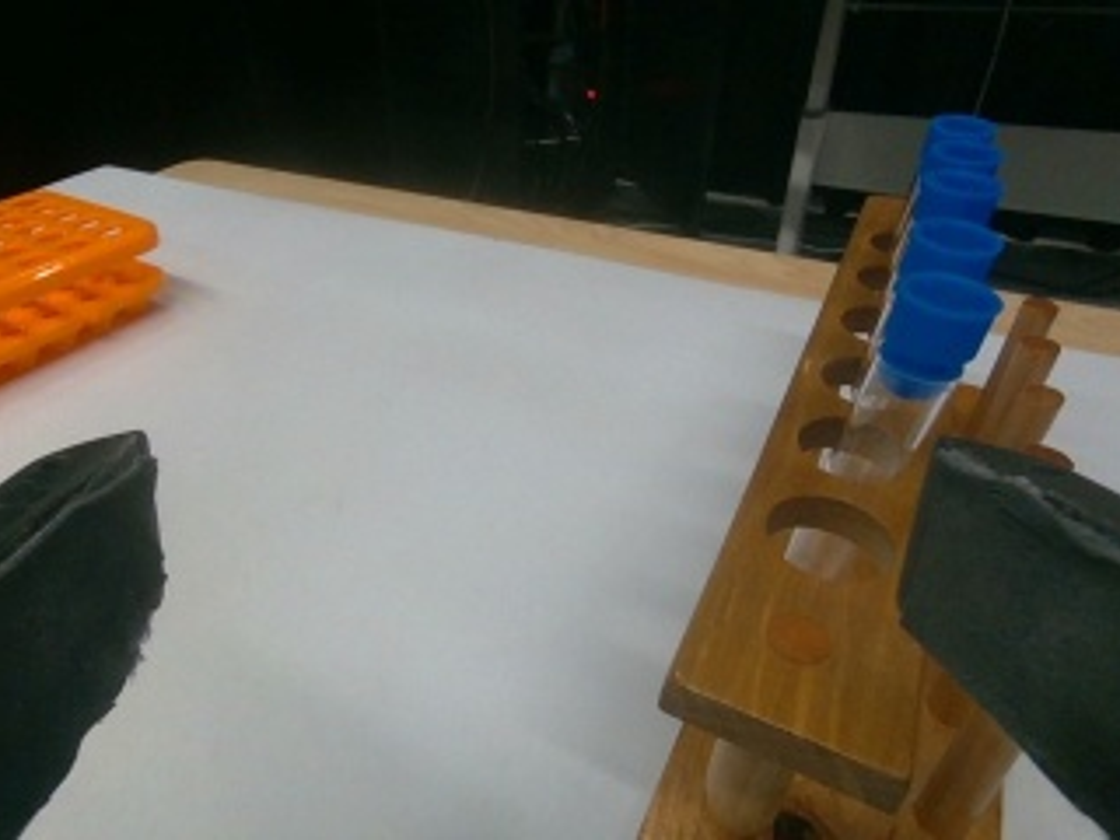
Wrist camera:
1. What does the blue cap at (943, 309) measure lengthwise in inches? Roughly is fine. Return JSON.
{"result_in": 1}
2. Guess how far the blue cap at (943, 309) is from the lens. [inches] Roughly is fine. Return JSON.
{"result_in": 5}
